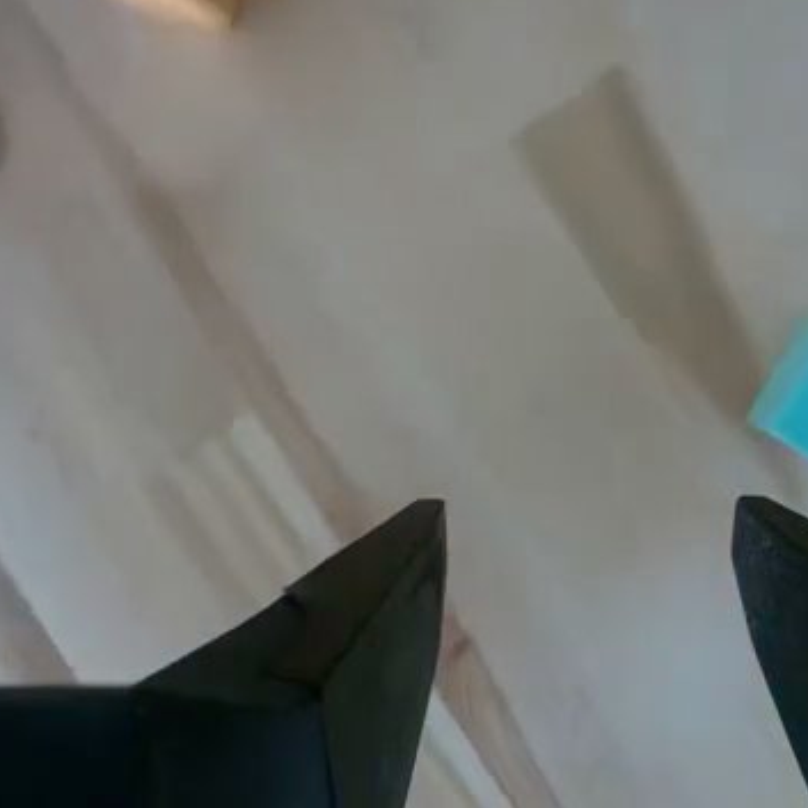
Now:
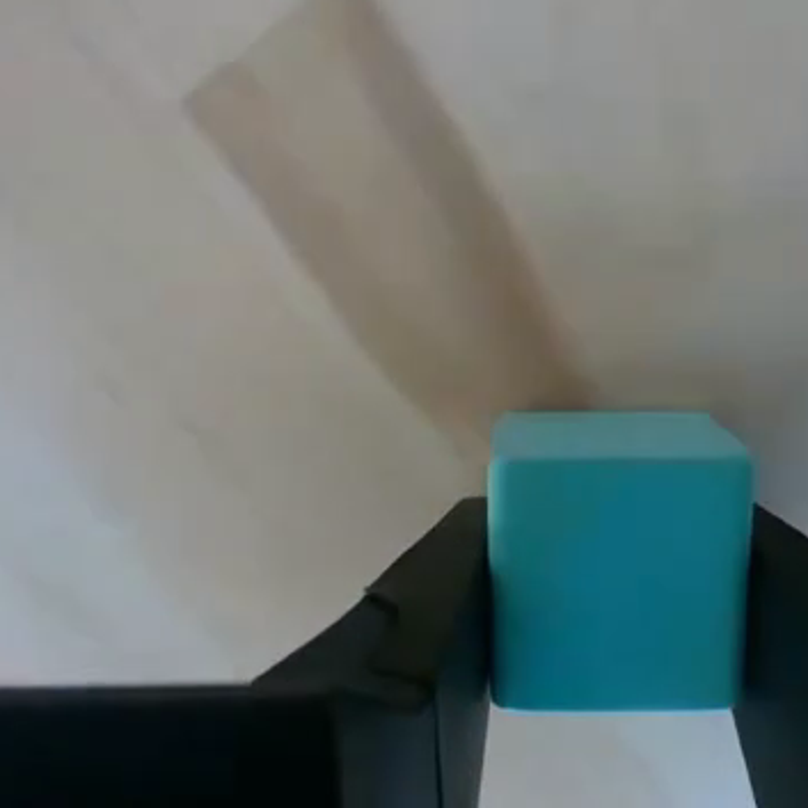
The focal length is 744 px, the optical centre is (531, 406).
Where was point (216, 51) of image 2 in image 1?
[535, 114]
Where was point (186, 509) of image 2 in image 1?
[485, 379]
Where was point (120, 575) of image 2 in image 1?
[439, 419]
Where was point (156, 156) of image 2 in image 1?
[494, 171]
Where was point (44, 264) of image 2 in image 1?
[421, 229]
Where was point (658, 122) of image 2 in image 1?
[788, 164]
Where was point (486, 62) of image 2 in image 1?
[690, 127]
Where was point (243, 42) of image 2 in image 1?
[551, 110]
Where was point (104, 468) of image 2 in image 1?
[438, 351]
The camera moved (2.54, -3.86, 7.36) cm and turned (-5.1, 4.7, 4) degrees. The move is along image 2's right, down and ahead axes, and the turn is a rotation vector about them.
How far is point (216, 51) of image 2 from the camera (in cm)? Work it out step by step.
In image 1: (535, 114)
Lens distortion: small
Without the rotation = (535, 114) rotated by (5.1, -4.7, -4) degrees = (449, 36)
Parallax in x = 449 - 216 = 233 px
Pixels from centre = 449 - 531 = -82 px
Depth = (focal length * move right - pixels from centre * move ahead) / parallax = (744 * 2.54 - (-82) * 7.36) / 233 = (1889.76 - (-603.52)) / 233 = 2493.28 / 233 = 10.7 cm
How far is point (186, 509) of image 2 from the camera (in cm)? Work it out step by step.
In image 1: (485, 379)
Lens distortion: small
Without the rotation = (485, 379) rotated by (5.1, -4.7, -4) degrees = (419, 317)
Parallax in x = 419 - 186 = 233 px
Pixels from centre = 419 - 531 = -112 px
Depth = (focal length * move right - pixels from centre * move ahead) / parallax = (744 * 2.54 - (-112) * 7.36) / 233 = (1889.76 - (-824.32)) / 233 = 2714.08 / 233 = 11.6 cm
